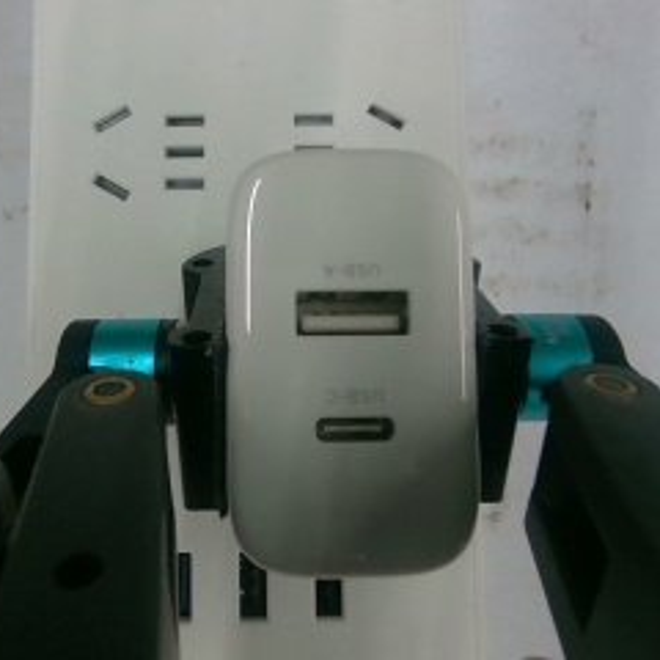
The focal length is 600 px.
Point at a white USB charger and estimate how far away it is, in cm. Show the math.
Location: (353, 361)
Opposite edges: (352, 149), (352, 576)
Size in pixels = 576 - 149 = 427 px
Actual size ~ 5.8 cm
Distance from the camera = focal length * actual size / size in pixels = 600 * 5.8 / 427 = 8.1 cm
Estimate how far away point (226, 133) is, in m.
0.12
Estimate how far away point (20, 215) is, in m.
0.15
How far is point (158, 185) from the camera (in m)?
0.12
